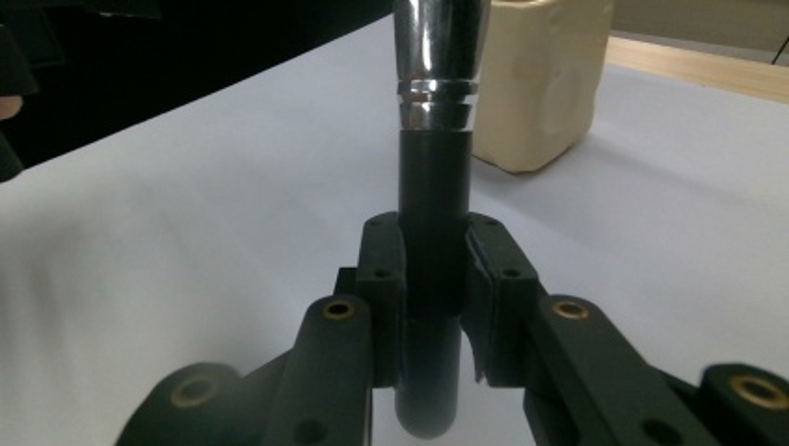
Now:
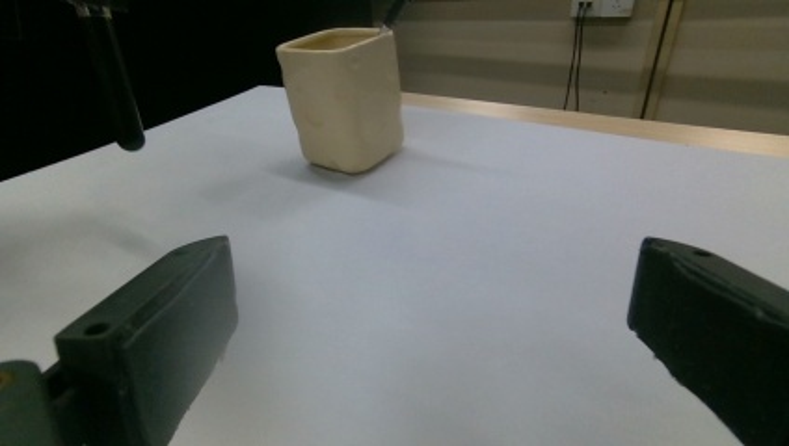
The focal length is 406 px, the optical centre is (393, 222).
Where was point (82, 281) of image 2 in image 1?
[197, 281]
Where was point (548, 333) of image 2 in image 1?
out of view
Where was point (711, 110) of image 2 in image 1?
out of view
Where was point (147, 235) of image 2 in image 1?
[265, 226]
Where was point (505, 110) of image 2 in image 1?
[740, 73]
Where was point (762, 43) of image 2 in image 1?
out of view
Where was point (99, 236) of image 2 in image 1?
[218, 217]
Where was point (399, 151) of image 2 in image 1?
[579, 141]
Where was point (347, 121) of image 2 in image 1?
[523, 108]
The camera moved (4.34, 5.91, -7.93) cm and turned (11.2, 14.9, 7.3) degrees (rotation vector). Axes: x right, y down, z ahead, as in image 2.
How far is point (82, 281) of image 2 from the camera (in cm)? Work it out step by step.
Same point in image 1: (197, 281)
Lens distortion: small
Without the rotation = (197, 281) rotated by (-11.2, -14.9, -7.3) degrees = (43, 425)
Parallax in y = 425 − 281 = 144 px
Pixels from centre = 425 − 222 = 203 px
Depth = (focal length × move down − pixels from centre × move ahead) ÷ parallax = (406 × 5.91 − 203 × (-7.93)) ÷ 144 = (2399.46 − (-1609.79)) ÷ 144 = 4009.25 ÷ 144 = 27.8 cm
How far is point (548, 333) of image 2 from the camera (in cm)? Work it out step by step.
Same point in image 1: out of view, so can't triangulate
Depth by eye ≈ 20.3 cm
